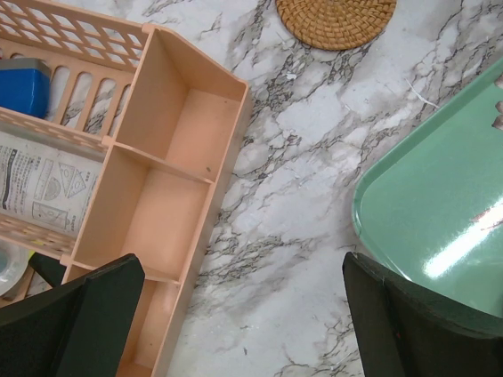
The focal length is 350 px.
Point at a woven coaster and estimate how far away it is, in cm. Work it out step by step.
Location: (325, 24)
Edges: (285, 24), (385, 24)
Size in the image = 385 - 285 = 100 px
Real size ~ 8.8 cm
Distance = focal length * real size / size in the image = 350 * 8.8 / 100 = 30.8 cm
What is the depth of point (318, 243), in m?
0.295
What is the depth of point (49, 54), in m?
0.323
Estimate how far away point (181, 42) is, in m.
0.235
